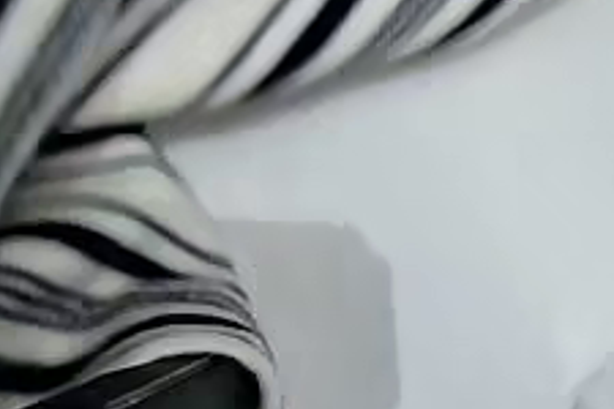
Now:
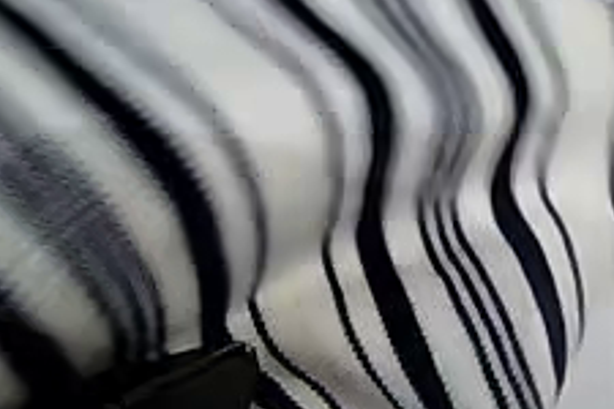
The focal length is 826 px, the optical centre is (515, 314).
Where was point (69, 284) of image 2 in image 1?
moved
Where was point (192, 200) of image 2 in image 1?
moved
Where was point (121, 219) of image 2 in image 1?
moved
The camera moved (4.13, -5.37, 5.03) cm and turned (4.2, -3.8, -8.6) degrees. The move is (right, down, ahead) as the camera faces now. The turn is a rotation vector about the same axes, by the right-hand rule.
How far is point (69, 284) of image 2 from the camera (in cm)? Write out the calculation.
Same point in image 1: it moved, so can't triangulate
Estimated depth: about 8.0 cm
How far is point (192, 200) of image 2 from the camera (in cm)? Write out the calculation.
Same point in image 1: it moved, so can't triangulate
Estimated depth: about 9.0 cm
